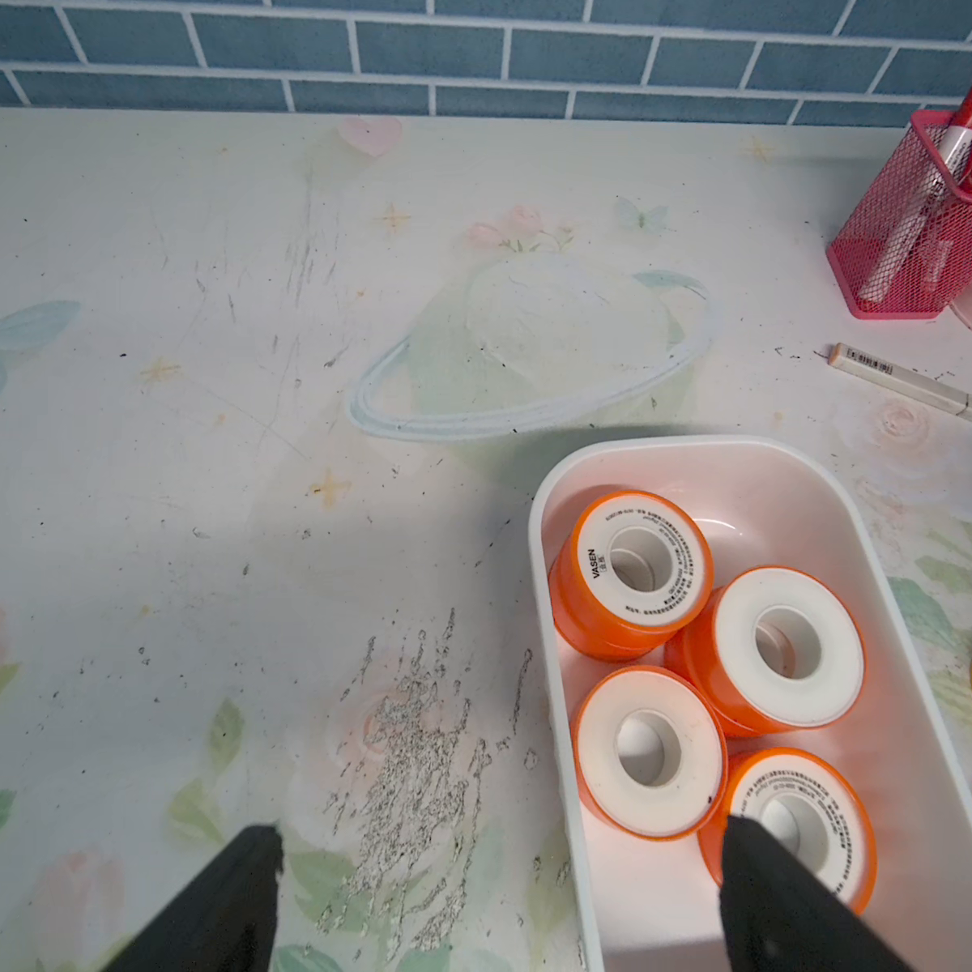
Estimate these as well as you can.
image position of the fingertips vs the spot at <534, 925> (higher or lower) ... higher
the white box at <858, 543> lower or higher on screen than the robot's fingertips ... higher
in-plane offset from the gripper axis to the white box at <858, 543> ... right: 0.175 m, then down: 0.041 m
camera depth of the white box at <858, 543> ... 0.264 m
